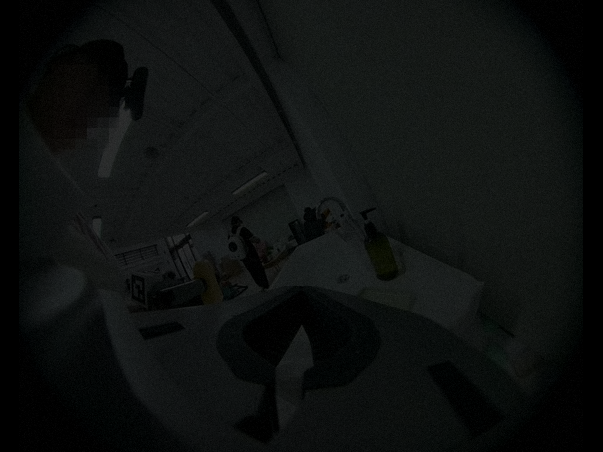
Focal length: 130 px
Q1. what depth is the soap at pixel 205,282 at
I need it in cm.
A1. 19

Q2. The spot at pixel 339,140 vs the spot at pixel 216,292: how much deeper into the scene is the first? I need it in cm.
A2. 60

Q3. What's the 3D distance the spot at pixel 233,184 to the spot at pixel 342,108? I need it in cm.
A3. 409

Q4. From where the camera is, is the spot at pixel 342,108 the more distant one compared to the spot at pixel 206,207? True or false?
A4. false

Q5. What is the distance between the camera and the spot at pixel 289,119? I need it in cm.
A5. 177

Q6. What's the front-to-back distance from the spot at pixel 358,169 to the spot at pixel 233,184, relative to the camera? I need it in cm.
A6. 304

